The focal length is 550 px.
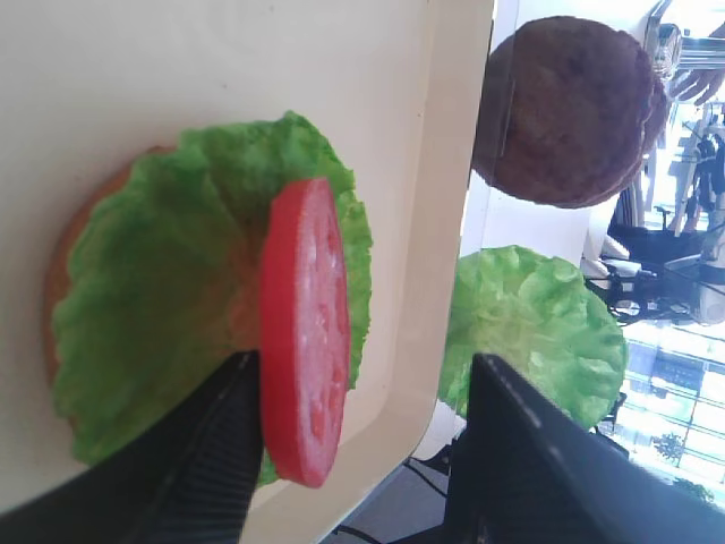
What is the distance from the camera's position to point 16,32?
115mm

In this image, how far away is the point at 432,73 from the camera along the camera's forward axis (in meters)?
0.262

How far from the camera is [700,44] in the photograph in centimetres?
121.6

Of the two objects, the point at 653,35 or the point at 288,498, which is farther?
the point at 653,35

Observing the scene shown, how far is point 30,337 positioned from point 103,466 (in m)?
0.072

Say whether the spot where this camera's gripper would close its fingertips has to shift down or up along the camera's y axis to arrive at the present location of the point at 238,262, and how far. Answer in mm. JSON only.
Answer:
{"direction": "up", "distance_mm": 24}

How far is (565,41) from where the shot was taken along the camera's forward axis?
10.07 inches

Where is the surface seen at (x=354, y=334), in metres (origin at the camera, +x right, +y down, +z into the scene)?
(-0.004, 0.033, 0.209)

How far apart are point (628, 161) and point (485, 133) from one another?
0.223 feet

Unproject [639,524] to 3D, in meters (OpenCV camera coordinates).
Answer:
(0.030, 0.030, 0.060)

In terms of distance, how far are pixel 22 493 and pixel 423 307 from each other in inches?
7.51

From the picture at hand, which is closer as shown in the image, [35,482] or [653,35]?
[35,482]

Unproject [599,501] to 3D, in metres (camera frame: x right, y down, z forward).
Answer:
(0.028, 0.030, 0.066)

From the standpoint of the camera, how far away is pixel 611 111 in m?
0.246

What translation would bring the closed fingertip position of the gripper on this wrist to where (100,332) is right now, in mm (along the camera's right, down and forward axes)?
(-59, -9, 1)

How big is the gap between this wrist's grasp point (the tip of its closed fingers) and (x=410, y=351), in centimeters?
17.6

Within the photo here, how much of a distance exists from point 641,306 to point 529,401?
4.593 ft

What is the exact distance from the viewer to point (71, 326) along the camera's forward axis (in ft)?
0.379

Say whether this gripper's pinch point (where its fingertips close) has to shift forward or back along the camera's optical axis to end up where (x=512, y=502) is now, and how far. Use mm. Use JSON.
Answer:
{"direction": "back", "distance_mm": 29}

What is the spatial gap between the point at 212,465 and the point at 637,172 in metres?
0.255

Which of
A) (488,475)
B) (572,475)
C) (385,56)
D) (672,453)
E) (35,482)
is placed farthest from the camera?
(672,453)

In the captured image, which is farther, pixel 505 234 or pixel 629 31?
pixel 629 31

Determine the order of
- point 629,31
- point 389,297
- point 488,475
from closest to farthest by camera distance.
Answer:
point 488,475 < point 389,297 < point 629,31

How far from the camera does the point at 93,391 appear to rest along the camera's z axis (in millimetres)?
124

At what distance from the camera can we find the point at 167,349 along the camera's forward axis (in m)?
0.141

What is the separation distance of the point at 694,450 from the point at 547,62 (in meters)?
4.301

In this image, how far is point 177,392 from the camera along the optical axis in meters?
0.146
